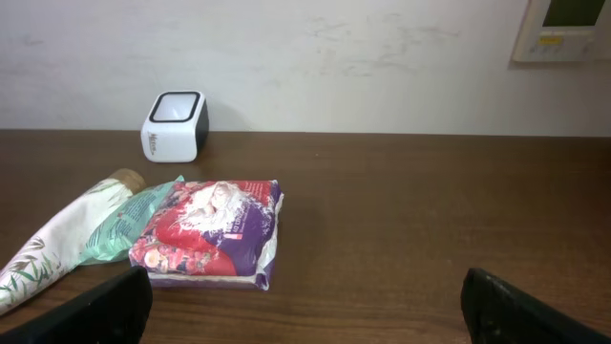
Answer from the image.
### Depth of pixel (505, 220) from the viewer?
Approximately 15.3 in.

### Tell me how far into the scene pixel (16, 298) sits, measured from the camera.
Approximately 9.8 in.

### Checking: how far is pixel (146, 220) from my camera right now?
Approximately 12.2 in.

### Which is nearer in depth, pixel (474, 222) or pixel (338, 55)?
Pixel (474, 222).

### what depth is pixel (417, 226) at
Approximately 14.8 in.

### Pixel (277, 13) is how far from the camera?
Approximately 21.0 in.

